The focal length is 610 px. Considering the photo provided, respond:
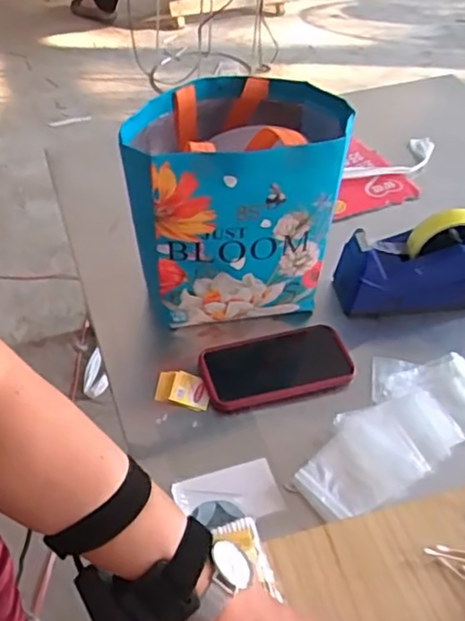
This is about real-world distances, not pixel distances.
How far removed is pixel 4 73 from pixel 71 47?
13.32 inches

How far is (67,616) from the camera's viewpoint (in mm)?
1003

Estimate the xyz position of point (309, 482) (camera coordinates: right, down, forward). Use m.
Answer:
(0.073, 0.172, 0.627)

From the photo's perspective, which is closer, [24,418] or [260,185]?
[24,418]

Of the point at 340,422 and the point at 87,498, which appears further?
the point at 340,422

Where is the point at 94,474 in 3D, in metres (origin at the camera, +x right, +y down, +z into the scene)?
(-0.086, 0.100, 0.365)

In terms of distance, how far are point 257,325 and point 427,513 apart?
0.309m

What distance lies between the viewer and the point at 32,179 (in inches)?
65.83

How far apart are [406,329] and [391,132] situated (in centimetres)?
53.4

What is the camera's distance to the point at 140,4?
8.469 feet

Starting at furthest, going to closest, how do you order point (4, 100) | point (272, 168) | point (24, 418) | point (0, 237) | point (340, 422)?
1. point (4, 100)
2. point (0, 237)
3. point (340, 422)
4. point (272, 168)
5. point (24, 418)

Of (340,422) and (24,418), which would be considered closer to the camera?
(24,418)

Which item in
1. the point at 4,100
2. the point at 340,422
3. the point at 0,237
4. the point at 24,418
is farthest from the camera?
the point at 4,100

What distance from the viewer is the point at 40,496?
0.357 metres

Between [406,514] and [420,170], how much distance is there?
636mm

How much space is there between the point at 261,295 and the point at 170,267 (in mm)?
119

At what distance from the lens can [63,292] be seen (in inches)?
56.24

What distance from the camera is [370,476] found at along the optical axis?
2.117 feet

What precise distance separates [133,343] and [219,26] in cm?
192.1

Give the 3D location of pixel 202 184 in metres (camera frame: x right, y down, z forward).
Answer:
(-0.033, -0.130, 0.619)

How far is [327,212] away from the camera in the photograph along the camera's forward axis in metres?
0.689

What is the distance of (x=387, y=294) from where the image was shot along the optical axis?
781 millimetres

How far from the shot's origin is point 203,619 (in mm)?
366
